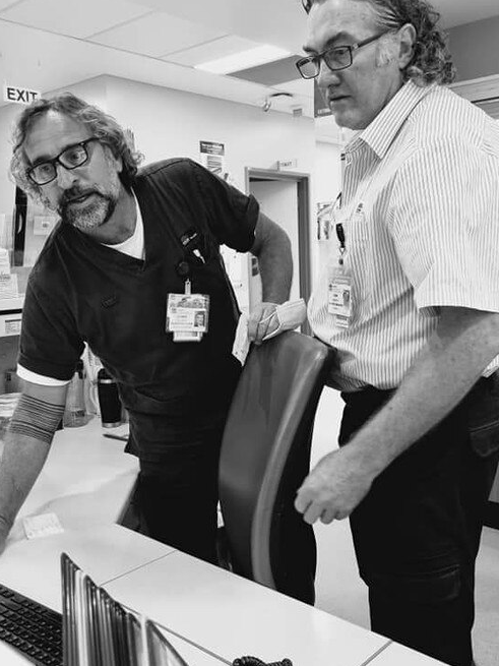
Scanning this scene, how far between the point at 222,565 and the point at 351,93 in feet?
4.26

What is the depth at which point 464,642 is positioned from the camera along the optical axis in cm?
133

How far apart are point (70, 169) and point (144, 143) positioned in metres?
4.15

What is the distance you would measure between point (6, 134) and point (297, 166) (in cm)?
305

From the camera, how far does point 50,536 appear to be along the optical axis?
1.44 meters

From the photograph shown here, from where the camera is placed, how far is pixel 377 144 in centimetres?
127

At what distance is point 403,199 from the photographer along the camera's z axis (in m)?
1.11

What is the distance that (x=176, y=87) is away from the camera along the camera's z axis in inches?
226

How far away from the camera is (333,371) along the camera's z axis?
4.49ft

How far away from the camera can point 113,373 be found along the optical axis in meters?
1.75

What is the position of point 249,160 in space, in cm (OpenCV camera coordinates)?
(0, -177, 651)

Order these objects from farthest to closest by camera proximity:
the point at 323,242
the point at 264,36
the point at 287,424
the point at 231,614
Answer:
the point at 323,242
the point at 264,36
the point at 287,424
the point at 231,614

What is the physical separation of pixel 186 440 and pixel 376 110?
0.95 metres

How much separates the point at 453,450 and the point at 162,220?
37.0 inches

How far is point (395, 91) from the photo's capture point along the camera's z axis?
1.32 metres

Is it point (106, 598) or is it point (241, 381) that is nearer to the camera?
point (106, 598)

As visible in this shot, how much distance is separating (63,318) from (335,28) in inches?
37.5

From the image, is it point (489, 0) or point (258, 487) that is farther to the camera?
point (489, 0)

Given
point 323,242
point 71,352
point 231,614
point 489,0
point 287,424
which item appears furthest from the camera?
point 323,242

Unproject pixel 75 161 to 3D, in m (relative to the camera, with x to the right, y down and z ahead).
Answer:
(-0.44, -0.43, 1.62)

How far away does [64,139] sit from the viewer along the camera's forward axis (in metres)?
1.61

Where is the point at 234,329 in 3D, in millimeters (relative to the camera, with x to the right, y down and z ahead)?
(-41, -9, 1771)

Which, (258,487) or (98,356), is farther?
(98,356)
